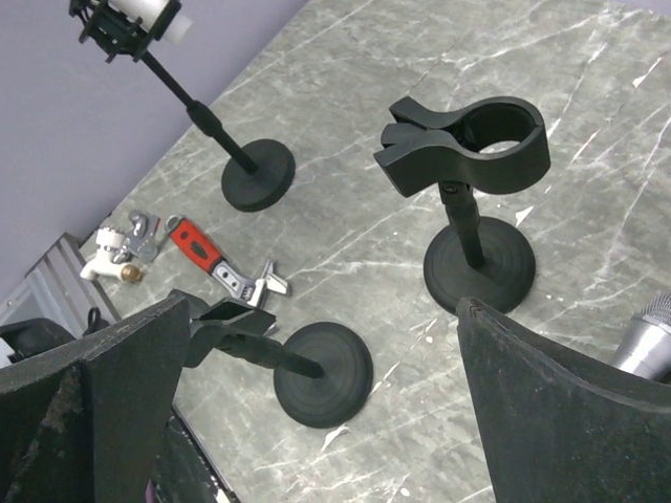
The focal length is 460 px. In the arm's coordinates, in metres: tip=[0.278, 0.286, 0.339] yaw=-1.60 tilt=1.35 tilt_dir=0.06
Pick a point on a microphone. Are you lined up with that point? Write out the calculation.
Microphone: at (668, 327)
Spot straight below the gripper: (463, 414)
Error right in the picture ≈ 0.170 m
Error up in the picture ≈ 0.053 m
Picture right, in the arm's axes = (cos(yaw), sin(yaw)) = (cos(-1.60), sin(-1.60)) = (-0.029, -1.000)
Picture up, in the arm's axes = (-sin(yaw), cos(yaw)) = (1.000, -0.029)
Move = error right × picture right + error up × picture up = 0.170 × (-0.029, -1.000) + 0.053 × (1.000, -0.029) = (0.048, -0.172) m
New position = tip + move = (0.278, 0.286) + (0.048, -0.172) = (0.326, 0.114) m
Distance to move = √(0.048² + (-0.172)²) = 0.179 m
Lined up (within 0.02 m)? 0.179 ≥ 0.02, so no
